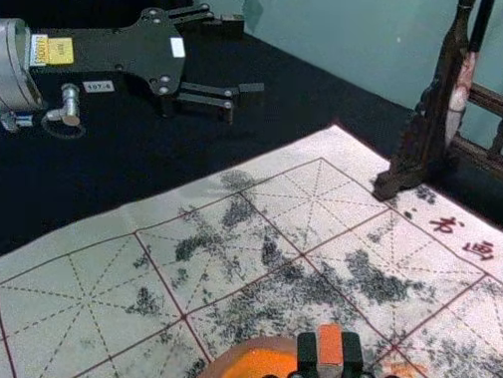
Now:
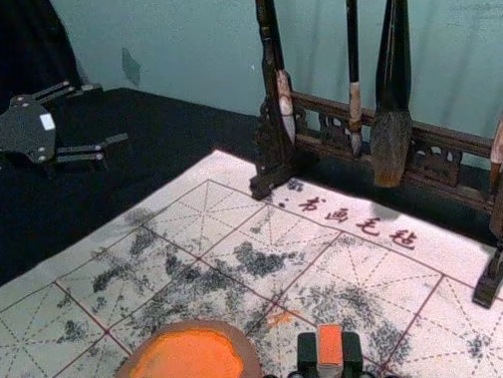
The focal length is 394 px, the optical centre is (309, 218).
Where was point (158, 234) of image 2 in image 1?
[257, 209]
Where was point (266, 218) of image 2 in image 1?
[388, 227]
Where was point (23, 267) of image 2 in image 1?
[104, 205]
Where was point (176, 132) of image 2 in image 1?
[290, 92]
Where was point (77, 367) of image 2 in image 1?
[143, 352]
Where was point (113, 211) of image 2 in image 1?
[209, 166]
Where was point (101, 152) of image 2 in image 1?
[230, 99]
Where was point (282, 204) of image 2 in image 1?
[408, 215]
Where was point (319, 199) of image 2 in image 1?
[455, 221]
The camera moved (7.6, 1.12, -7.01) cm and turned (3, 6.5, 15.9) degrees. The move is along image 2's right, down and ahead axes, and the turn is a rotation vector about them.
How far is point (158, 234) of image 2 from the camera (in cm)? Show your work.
Same point in image 1: (257, 209)
Lens distortion: small
Without the rotation = (257, 209) rotated by (-3, -6.5, -15.9) degrees = (214, 251)
Shift in x = 214 − 158 = 56 px
Pixels from centre = 214 − 309 = -95 px
Depth = (focal length × move right − pixels from centre × move ahead) ÷ shift = (394 × 7.6 − (-95) × (-7.01)) ÷ 56 = (2994.4 − 665.95) ÷ 56 = 2328.45 ÷ 56 = 41.6 cm
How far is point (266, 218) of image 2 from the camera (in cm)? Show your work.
Same point in image 1: (388, 227)
Lens distortion: small
Without the rotation = (388, 227) rotated by (-3, -6.5, -15.9) degrees = (345, 232)
Shift in x = 345 − 266 = 79 px
Pixels from centre = 345 − 309 = 36 px
Depth = (focal length × move right − pixels from centre × move ahead) ÷ shift = (394 × 7.6 − 36 × (-7.01)) ÷ 79 = (2994.4 − (-252.36)) ÷ 79 = 3246.76 ÷ 79 = 41.1 cm
